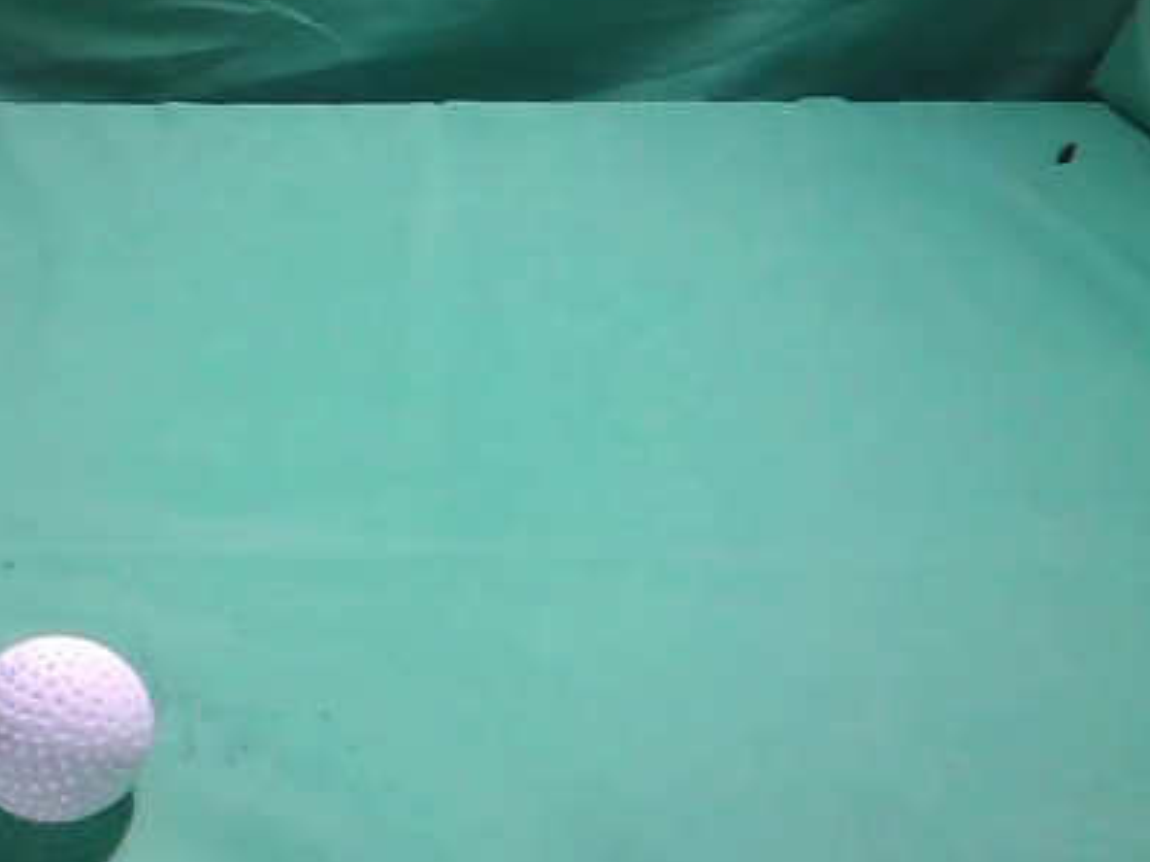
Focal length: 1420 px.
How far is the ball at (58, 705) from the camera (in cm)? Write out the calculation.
Real span ≈ 4.0 cm
Edges: (58, 636), (58, 822)
Span in the image = 822 − 636 = 186 px
Distance = focal length × real span ÷ span in the image = 1420 × 4.0 ÷ 186 = 30.5 cm
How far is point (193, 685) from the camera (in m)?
0.353
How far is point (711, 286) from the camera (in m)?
0.521
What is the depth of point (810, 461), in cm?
42.7
